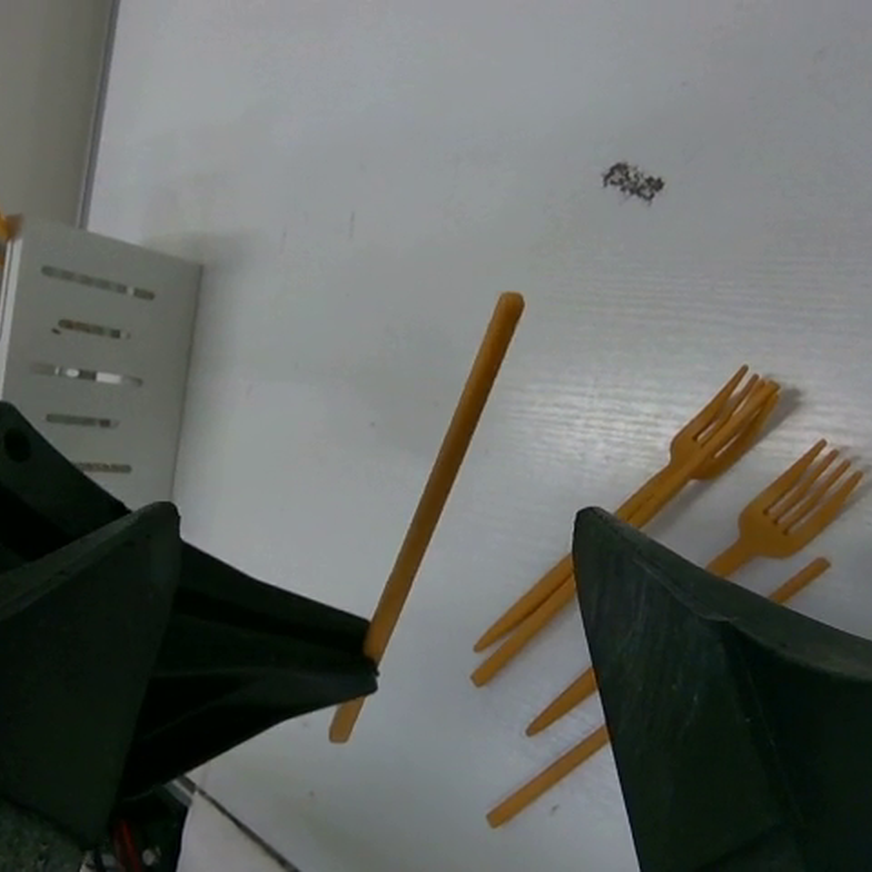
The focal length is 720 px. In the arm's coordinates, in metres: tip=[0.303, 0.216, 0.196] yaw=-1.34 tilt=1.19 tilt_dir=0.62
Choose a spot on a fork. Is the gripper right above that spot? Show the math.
Fork: at (698, 431)
Where the gripper would land: (699, 534)
Offset right in the image ≈ 0.003 m
Offset up in the image ≈ 0.039 m
Image right, in the arm's axes = (cos(yaw), sin(yaw)) = (cos(-1.34), sin(-1.34)) = (0.229, -0.973)
Image up, in the arm's axes = (-sin(yaw), cos(yaw)) = (0.973, 0.229)
Move = offset right * image right + offset up * image up = 0.003 * (0.229, -0.973) + 0.039 * (0.973, 0.229) = (0.039, 0.006) m
Target = tip + move = (0.303, 0.216) + (0.039, 0.006) = (0.342, 0.222) m
Distance to move = sqrt(0.039^2 + 0.006^2) = 0.039 m
Lined up (within 0.02 m)? 0.039 >= 0.02, so no
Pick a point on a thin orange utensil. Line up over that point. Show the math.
Thin orange utensil: at (513, 807)
Where the gripper would land: (699, 534)
Offset right in the image ≈ -0.089 m
Offset up in the image ≈ -0.121 m
Image right, in the arm's axes = (cos(yaw), sin(yaw)) = (cos(-1.34), sin(-1.34)) = (0.229, -0.973)
Image up, in the arm's axes = (-sin(yaw), cos(yaw)) = (0.973, 0.229)
Move = offset right * image right + offset up * image up = -0.089 * (0.229, -0.973) + (-0.121) * (0.973, 0.229) = (-0.138, 0.059) m
Target = tip + move = (0.303, 0.216) + (-0.138, 0.059) = (0.165, 0.275) m
Distance to move = sqrt((-0.138)^2 + 0.059^2) = 0.150 m
Lined up already (within 0.02 m)? 0.150 >= 0.02, so no
